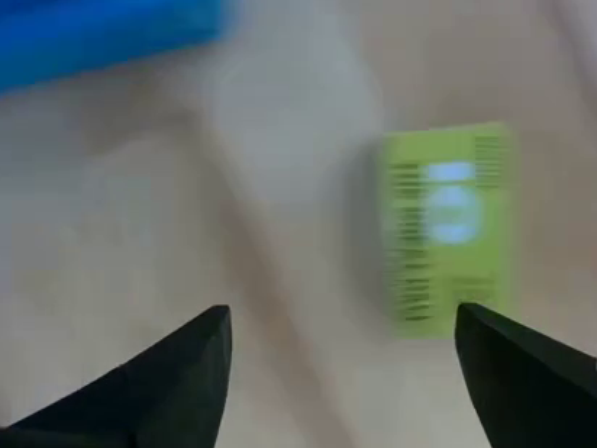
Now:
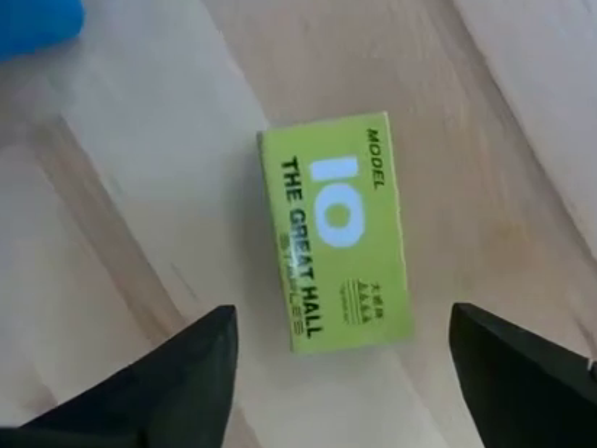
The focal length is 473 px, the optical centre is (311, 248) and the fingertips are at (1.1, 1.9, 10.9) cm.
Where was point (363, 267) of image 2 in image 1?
[470, 264]
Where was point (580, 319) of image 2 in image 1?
out of view
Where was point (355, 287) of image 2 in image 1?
[464, 281]
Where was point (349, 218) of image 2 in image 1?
[461, 218]
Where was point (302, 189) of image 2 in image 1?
[418, 189]
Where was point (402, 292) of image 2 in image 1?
[506, 289]
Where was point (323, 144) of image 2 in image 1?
[443, 149]
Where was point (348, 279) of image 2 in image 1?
[457, 273]
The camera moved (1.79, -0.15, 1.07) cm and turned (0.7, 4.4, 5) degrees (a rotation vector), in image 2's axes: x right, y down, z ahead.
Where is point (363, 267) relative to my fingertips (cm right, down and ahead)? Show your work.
Same point in image 1: (470, 264)
Lens distortion: small
Corrected for the turn = (470, 264) rotated by (-0.7, -4.4, -5) degrees = (432, 257)
Shift in x = 432 - 363 = 69 px
Pixels from centre = 432 - 311 = 121 px
Depth = (focal length * move right - pixels from centre * move ahead) / shift = (473 * 1.79 - 121 * 1.07) / 69 = (846.67 - 129.47) / 69 = 717.2 / 69 = 10.4 cm
Right of the camera = (x - centre x) * depth / focal length = (363 - 311) * 10.4 / 473 = 1.1 cm
Down from the camera = (y - centre y) * depth / focal length = (267 - 248) * 10.4 / 473 = 0.4 cm
From the fingertips = (right, down, depth) - fingertips = (1.1, 0.4, 10.4) - (1.1, 1.9, 10.9) = (0.0, -1.5, -0.5) cm
Would closing now pinch that exact spot? maybe
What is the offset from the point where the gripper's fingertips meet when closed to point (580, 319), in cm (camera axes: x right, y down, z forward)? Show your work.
Same point in image 1: out of view, so can't triangulate
Estimated depth ~ 11.9 cm
Right of the camera = (x - centre x) * depth / focal length = (580 - 311) * 11.9 / 473 = 6.8 cm
Down from the camera = (y - centre y) * depth / focal length = (319 - 248) * 11.9 / 473 = 1.8 cm
From the fingertips = (right, down, depth) - fingertips = (6.8, 1.8, 11.9) - (1.1, 1.9, 10.9) = (5.7, -0.1, 1.0) cm
Would closing now pinch that exact spot? no
